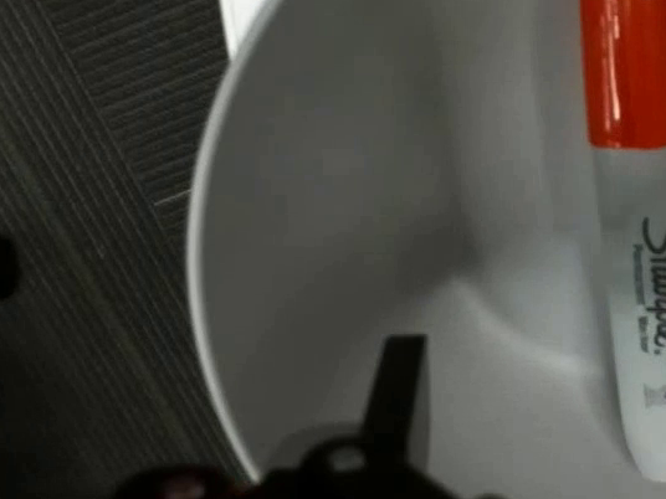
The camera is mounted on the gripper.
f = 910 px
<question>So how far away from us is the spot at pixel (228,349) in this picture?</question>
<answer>Approximately 0.168 m.</answer>
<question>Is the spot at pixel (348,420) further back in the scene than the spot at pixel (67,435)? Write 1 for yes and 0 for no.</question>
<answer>0</answer>
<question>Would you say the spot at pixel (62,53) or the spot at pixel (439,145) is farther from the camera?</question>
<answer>The spot at pixel (62,53).</answer>
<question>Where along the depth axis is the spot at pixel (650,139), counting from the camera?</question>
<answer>Approximately 0.174 m.</answer>
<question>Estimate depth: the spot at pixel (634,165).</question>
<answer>Approximately 0.177 m.</answer>
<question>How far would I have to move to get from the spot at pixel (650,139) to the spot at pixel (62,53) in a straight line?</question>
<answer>Approximately 0.898 m.</answer>
